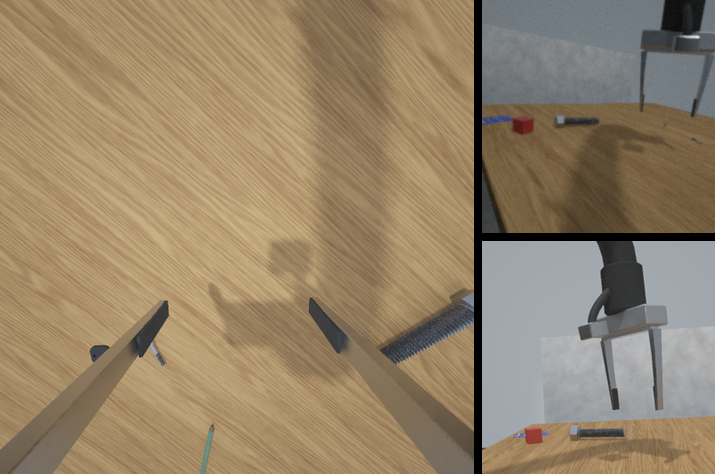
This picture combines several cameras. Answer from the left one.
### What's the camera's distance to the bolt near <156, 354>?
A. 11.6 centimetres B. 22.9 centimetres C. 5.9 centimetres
B

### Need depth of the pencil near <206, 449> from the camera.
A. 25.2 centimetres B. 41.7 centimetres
A

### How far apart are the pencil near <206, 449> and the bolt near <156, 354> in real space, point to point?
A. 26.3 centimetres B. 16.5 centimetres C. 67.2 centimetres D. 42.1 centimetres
B

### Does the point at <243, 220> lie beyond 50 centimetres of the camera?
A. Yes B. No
B

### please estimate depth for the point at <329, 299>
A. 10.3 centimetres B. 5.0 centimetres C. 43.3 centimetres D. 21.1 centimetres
D

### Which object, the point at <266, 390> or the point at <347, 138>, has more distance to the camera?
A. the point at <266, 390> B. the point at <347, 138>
A

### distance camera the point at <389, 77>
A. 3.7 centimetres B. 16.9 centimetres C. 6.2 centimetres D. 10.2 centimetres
B

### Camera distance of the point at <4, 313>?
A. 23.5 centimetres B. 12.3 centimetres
A

